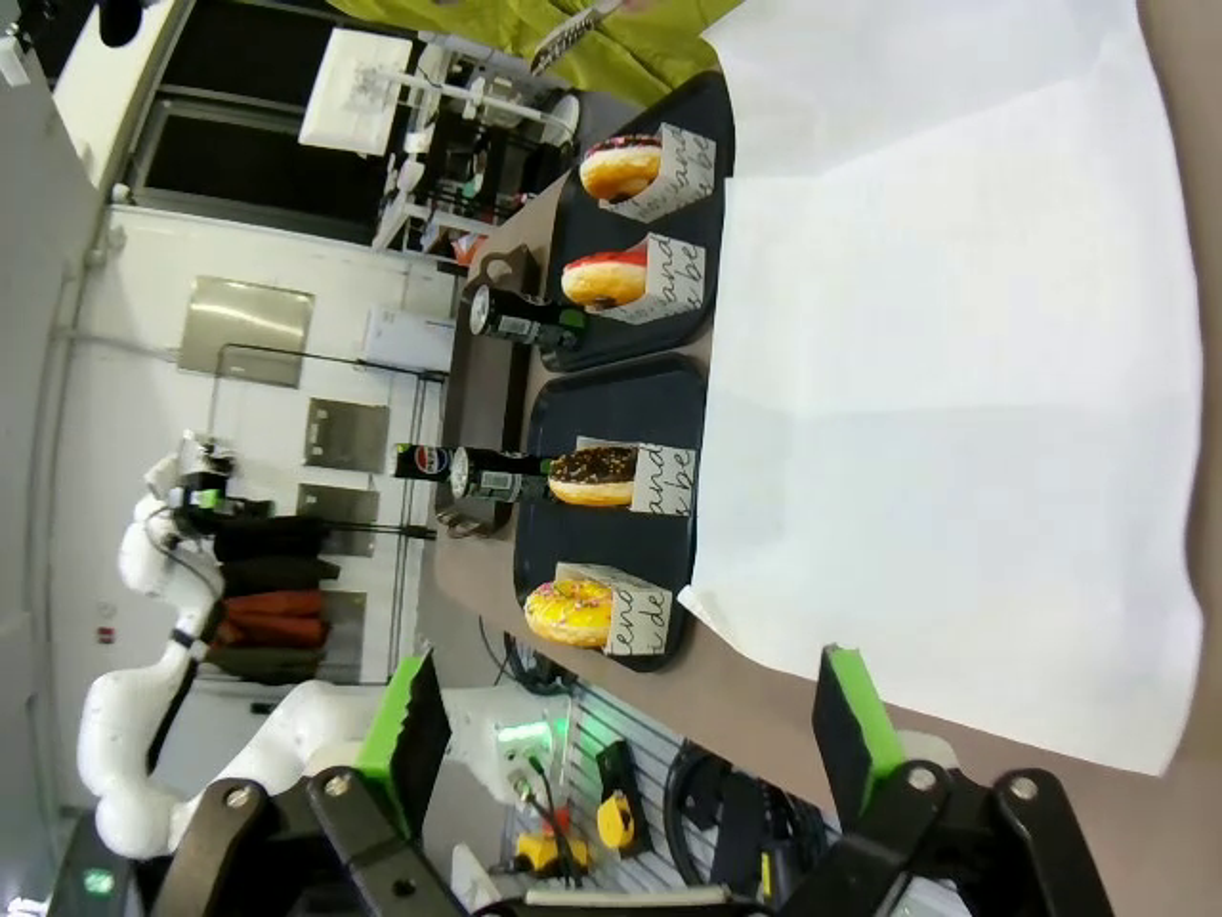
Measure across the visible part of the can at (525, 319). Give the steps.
True span ≈ 12.1 cm
Edges: (472, 307), (583, 333)
Span in the image = √((583 - 472)² + (333 - 307)²) = 114 px
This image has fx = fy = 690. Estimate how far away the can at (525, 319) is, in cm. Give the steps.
Depth = focal length × true span / span in the image = 690 × 12.1 / 114 = 73.2 cm
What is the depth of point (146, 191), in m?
3.276
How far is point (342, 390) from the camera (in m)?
3.830
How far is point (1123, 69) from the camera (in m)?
0.231
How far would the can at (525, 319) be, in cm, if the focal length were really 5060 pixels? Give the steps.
Depth = focal length × true span / span in the image = 5060 × 12.1 / 114 = 537.1 cm
